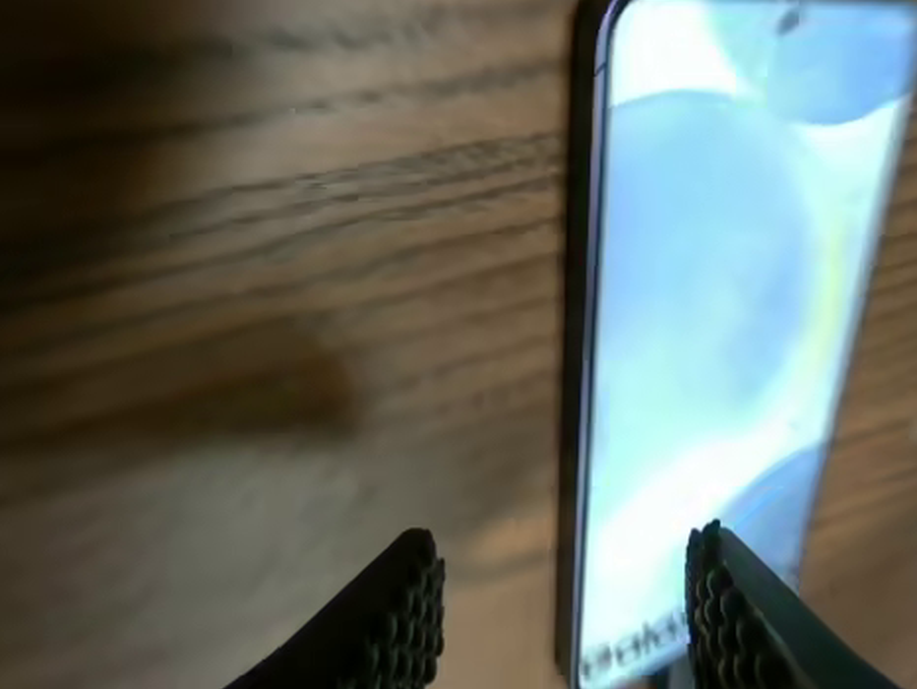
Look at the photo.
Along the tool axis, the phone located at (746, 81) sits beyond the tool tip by 4.5 cm.
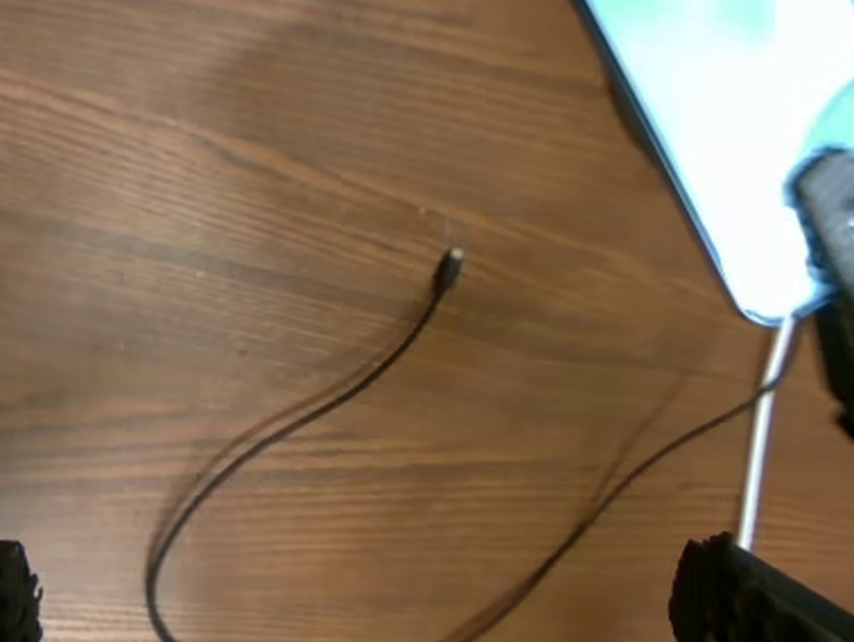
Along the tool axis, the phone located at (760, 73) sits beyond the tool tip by 15.7 cm.
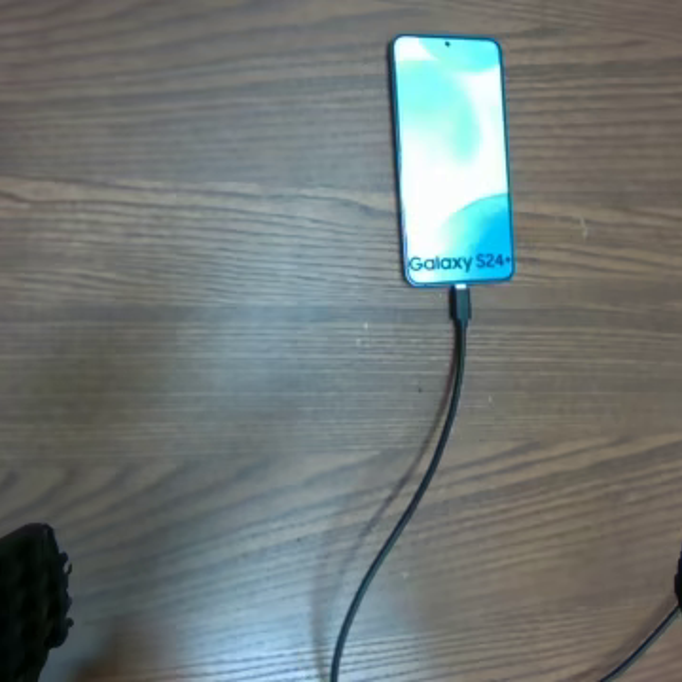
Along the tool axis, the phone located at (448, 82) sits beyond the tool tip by 35.3 cm.
